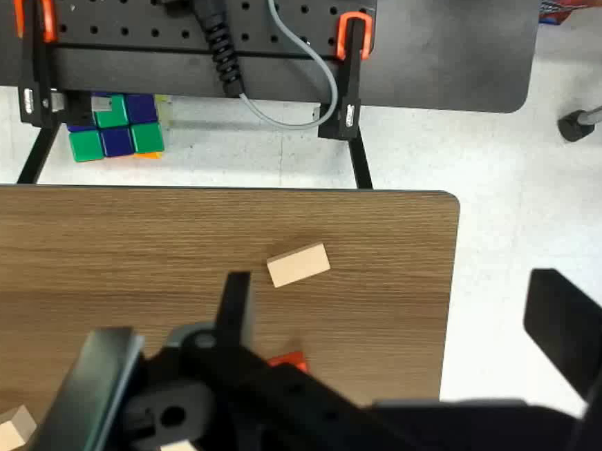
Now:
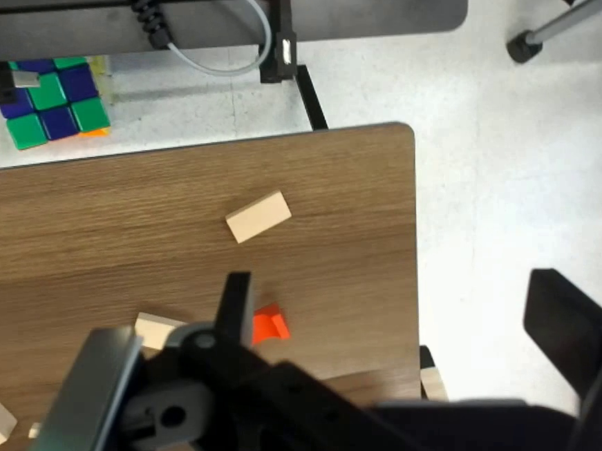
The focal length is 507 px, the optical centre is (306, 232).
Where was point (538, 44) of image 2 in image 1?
[590, 125]
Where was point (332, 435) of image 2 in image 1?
on the gripper
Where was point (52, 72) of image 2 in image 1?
[119, 94]
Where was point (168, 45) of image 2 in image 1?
[240, 95]
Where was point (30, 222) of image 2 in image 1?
[84, 239]
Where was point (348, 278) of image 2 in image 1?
[376, 337]
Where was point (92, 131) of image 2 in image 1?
[146, 153]
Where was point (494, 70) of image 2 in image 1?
[543, 144]
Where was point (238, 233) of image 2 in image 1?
[276, 277]
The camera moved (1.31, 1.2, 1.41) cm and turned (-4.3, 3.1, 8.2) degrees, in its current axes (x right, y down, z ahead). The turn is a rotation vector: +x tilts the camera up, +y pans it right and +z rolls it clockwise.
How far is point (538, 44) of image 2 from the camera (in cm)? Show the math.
In image 1: (590, 125)
Lens distortion: small
With the camera's turn undone = (590, 125) rotated by (4.3, -3.1, -8.2) degrees = (540, 51)
Parallax in y = 51 - 44 = 7 px, too small to triangulate
Estimated depth ≈ 120.4 cm
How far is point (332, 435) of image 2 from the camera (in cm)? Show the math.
In image 1: it moves with the camera, so can't triangulate
Estimated depth ≈ 7.9 cm
